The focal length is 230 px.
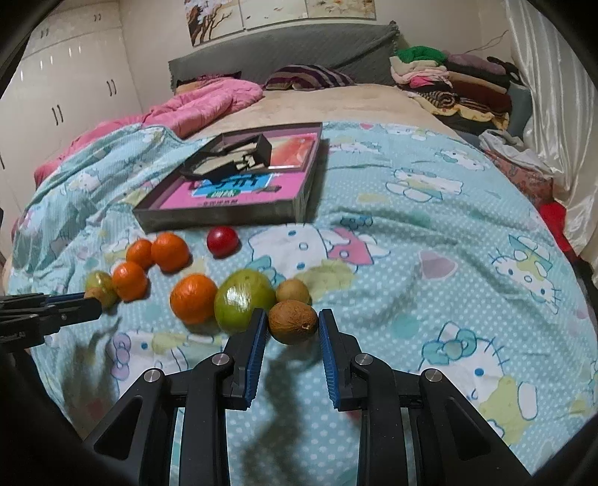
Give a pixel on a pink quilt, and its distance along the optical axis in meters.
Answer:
(194, 108), 0.685 meters

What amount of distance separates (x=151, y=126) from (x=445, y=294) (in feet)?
2.564

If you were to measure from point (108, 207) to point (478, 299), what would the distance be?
54.6 centimetres

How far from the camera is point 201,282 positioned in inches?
6.30

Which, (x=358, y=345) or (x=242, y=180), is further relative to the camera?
(x=242, y=180)

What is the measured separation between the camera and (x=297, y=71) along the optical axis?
1183 millimetres

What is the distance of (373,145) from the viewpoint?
36.4 centimetres

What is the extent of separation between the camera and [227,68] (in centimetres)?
152.1

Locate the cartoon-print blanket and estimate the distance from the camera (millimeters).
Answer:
(430, 262), 164 millimeters

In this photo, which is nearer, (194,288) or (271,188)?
(194,288)

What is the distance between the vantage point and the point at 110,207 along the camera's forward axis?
324mm

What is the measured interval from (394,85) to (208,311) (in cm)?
208.5

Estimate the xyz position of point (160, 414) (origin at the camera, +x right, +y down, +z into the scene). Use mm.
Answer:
(-40, 48, 48)

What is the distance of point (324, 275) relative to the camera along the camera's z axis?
0.560 ft

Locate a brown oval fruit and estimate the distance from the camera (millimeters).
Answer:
[292,320], 109 millimeters

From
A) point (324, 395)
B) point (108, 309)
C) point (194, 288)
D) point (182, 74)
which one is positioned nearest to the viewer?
point (324, 395)

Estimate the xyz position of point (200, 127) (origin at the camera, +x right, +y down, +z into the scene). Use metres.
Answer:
(-0.342, -0.466, 0.695)

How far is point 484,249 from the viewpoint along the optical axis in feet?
0.543

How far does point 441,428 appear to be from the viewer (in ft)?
0.132

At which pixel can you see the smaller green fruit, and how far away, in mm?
(101, 286), 173 mm

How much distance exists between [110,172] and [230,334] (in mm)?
511
